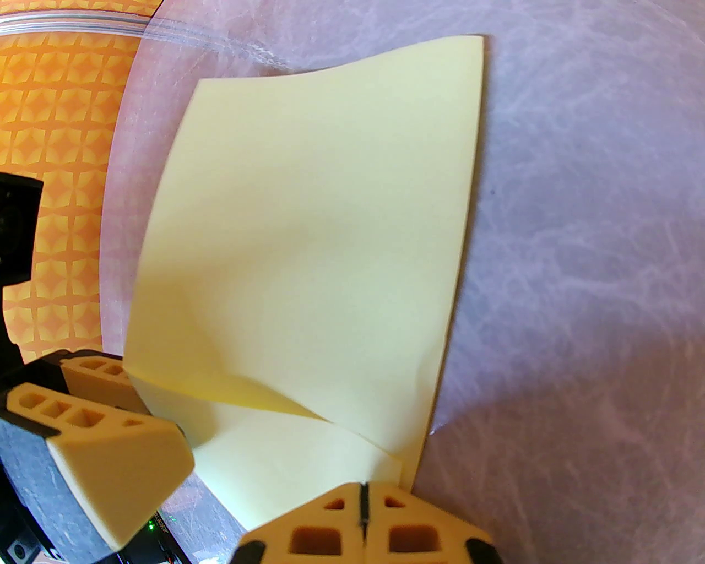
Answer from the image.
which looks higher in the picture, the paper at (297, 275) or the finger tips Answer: the paper at (297, 275)
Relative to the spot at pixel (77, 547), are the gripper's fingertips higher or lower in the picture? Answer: higher
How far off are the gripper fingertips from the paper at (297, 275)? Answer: 59 mm
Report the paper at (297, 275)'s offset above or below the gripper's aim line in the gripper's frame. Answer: up 48 mm
